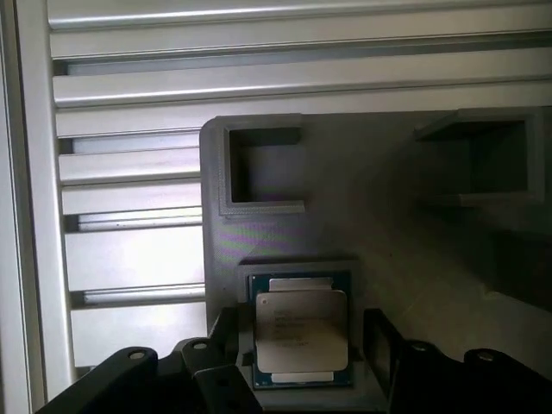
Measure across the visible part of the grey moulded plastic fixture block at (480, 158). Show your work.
Actual span ~ 3.7 cm
Endpoints: (479, 110), (481, 206)
Span in the image = sqrt((481 - 479)**2 + (206 - 110)**2) = 96 px
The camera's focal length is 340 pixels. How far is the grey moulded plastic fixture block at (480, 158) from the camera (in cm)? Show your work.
Distance = focal length * actual span / span in the image = 340 * 3.7 / 96 = 13.1 cm
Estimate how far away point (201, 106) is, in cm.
17.2
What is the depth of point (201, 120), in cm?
17.2
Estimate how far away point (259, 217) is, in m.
0.17
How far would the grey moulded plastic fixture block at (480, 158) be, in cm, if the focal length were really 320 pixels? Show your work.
Distance = focal length * actual span / span in the image = 320 * 3.7 / 96 = 12.3 cm
